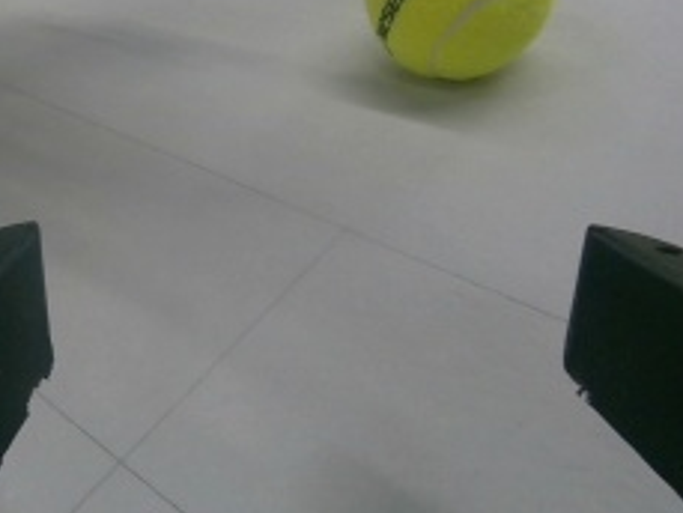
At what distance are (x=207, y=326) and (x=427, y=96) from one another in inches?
5.06

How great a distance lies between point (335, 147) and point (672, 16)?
163 mm

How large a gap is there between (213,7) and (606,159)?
198 mm

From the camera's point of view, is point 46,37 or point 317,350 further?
point 46,37

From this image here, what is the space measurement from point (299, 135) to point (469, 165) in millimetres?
60

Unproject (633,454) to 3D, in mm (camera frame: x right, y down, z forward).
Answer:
(60, 41, 148)

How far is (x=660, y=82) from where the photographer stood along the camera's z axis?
0.820 ft

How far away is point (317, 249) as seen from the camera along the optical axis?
0.629 feet

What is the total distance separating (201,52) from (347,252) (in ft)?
0.47

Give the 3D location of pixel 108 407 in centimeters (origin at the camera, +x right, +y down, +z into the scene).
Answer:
(-5.7, 3.7, 15.4)

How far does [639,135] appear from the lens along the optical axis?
0.748 feet

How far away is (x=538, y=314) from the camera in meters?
0.17

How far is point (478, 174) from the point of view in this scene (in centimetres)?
21.5

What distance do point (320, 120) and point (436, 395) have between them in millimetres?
120

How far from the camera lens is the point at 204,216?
7.99 inches

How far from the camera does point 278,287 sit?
0.594 ft

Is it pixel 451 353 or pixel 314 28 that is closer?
pixel 451 353

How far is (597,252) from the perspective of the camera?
97 millimetres

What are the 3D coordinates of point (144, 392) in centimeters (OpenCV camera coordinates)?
(-4.9, 3.4, 15.7)

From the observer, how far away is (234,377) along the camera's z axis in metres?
0.16

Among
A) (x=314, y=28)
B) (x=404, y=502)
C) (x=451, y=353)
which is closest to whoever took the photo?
(x=404, y=502)

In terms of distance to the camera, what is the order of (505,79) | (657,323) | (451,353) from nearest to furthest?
(657,323)
(451,353)
(505,79)

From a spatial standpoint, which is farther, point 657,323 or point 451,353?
point 451,353
